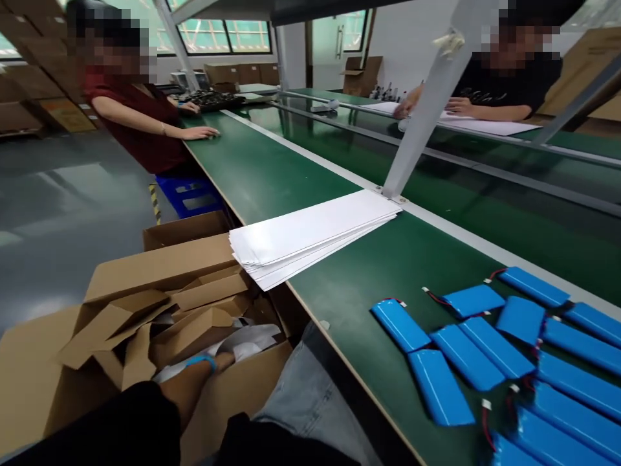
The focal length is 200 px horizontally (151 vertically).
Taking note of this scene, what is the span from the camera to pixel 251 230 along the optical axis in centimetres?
37.2

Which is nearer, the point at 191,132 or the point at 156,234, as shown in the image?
the point at 191,132

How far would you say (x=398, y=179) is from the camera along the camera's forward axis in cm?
40.6

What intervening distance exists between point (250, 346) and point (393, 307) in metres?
0.507

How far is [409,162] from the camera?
1.211ft

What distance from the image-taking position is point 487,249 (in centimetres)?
33.3

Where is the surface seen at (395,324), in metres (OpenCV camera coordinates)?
(0.102, 0.146, 0.245)

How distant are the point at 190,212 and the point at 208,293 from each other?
1051 millimetres

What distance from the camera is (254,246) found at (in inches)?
13.46

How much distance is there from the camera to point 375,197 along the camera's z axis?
43.7 cm

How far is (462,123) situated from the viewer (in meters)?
0.879

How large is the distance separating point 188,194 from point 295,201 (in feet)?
3.883

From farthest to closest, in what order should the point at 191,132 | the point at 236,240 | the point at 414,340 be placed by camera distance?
the point at 191,132 → the point at 236,240 → the point at 414,340

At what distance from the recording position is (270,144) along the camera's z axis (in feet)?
2.476

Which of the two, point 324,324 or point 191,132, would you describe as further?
point 191,132

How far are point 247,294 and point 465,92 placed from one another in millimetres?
1613

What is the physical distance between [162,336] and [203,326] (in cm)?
16.6

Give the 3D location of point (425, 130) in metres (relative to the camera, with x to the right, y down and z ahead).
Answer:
(0.181, -0.216, 0.316)

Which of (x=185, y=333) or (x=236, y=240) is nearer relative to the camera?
(x=236, y=240)

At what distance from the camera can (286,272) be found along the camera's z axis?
314 mm

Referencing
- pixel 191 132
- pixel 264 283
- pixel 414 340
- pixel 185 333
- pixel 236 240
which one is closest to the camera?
pixel 414 340

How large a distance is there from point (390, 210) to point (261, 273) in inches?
11.60

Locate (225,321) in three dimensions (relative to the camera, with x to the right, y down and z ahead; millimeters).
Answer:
(-216, 299, 513)
